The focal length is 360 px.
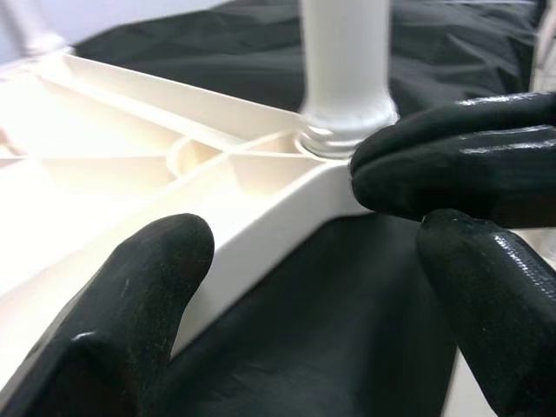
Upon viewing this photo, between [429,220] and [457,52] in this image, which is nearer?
[429,220]

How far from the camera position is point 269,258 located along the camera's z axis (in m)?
0.14

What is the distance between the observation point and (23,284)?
0.354 ft

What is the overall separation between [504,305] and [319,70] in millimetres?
120

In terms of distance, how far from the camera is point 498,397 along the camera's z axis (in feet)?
0.21

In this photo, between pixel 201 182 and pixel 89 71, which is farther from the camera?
pixel 89 71

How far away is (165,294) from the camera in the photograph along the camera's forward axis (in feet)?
0.23

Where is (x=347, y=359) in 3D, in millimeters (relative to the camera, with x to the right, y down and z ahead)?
(22, 51, 115)

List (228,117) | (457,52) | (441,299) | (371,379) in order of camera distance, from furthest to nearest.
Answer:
(457,52) → (228,117) → (371,379) → (441,299)

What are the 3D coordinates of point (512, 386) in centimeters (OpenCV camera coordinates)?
(4.0, 3.1, 6.0)

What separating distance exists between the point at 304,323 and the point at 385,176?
0.197 ft

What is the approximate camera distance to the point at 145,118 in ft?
0.74

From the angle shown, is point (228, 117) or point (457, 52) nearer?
point (228, 117)

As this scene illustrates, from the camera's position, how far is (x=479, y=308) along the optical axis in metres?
0.07

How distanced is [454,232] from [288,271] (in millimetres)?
79

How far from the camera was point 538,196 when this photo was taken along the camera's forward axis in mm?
78

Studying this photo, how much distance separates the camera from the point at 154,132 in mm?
222

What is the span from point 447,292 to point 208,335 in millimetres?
80

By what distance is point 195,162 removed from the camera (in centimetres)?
18.3

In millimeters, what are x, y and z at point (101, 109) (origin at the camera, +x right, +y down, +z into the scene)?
(-138, -74, 268)

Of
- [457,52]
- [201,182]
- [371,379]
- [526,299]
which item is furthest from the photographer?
[457,52]

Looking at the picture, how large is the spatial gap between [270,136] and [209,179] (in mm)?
42
